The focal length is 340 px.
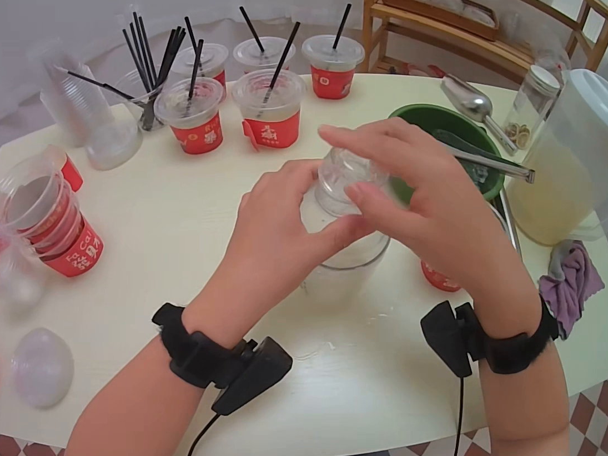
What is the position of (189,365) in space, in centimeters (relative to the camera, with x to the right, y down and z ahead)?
(-7.4, 9.0, 20.2)

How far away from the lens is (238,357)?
22.8 centimetres

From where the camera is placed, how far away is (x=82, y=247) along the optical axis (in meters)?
0.36

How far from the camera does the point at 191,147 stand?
47.4cm

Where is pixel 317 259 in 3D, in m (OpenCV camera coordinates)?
(0.009, 0.021, 0.226)

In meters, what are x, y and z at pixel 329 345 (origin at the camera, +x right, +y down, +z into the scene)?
(0.030, 0.126, 0.356)

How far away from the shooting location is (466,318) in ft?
0.80

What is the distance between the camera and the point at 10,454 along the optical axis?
2.404 ft

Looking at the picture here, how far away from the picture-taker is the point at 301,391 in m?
0.34

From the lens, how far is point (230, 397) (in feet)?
0.77

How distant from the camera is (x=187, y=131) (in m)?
0.45

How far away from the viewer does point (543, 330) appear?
199 millimetres

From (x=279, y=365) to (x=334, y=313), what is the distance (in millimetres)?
142
